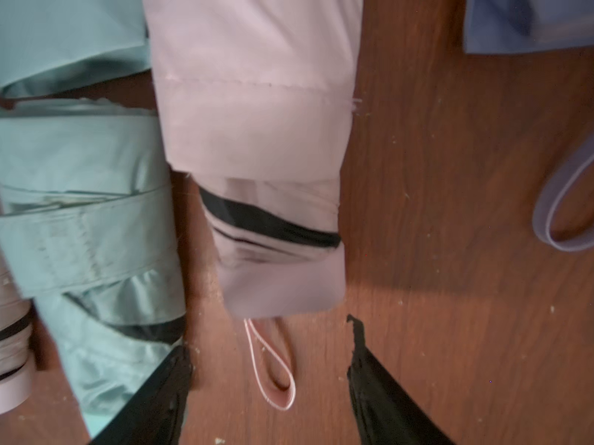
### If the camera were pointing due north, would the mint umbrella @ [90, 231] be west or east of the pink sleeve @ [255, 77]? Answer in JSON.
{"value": "west"}

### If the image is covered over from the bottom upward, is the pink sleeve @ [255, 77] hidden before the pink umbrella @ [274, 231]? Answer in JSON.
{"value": "no"}

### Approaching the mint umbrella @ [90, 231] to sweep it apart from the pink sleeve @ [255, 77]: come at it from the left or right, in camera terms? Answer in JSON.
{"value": "right"}

